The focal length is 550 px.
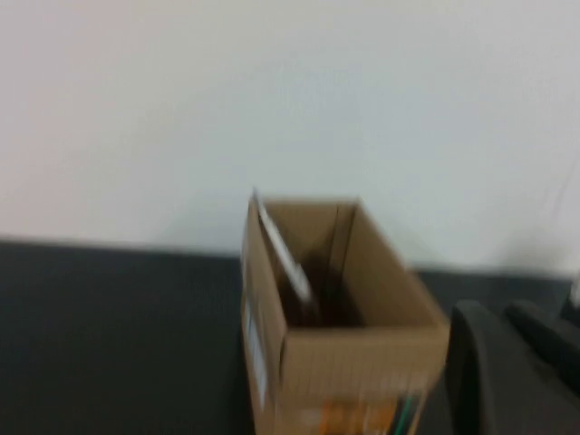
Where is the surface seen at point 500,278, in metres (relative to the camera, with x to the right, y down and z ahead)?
(0.255, 0.058, 0.660)

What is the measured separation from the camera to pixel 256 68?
21.35 inches

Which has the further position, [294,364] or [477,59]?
[477,59]

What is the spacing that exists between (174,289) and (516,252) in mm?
406

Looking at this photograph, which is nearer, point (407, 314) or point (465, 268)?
point (407, 314)

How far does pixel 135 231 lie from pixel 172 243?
0.142ft

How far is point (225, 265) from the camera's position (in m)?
0.622

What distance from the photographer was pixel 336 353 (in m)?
0.312

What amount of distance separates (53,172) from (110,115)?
0.303 feet

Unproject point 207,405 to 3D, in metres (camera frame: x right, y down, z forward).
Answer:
(-0.061, 0.137, 0.430)

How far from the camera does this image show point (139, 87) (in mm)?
547

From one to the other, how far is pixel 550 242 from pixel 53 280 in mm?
562

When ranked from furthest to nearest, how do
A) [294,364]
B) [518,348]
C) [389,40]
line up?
[389,40], [294,364], [518,348]

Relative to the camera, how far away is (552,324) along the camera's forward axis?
98 millimetres

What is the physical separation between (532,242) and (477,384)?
0.628m

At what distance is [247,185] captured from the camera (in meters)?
0.604

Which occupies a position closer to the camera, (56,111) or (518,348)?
(518,348)

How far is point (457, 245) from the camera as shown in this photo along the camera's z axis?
65.8cm

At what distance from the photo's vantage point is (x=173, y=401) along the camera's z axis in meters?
0.431

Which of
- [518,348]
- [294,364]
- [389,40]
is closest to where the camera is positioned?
[518,348]

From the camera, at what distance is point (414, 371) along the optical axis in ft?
1.073

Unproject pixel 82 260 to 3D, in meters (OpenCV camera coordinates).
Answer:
(-0.222, 0.034, 0.602)

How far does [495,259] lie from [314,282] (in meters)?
0.264
